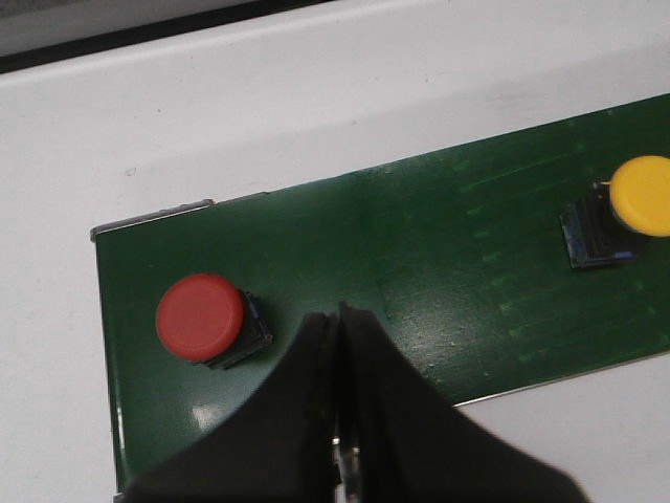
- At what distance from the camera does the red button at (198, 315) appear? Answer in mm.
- Approx. 248 mm
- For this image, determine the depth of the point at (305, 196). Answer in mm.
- Approx. 318 mm
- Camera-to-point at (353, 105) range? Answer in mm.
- Approx. 414 mm
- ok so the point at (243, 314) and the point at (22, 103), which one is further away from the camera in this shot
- The point at (22, 103)
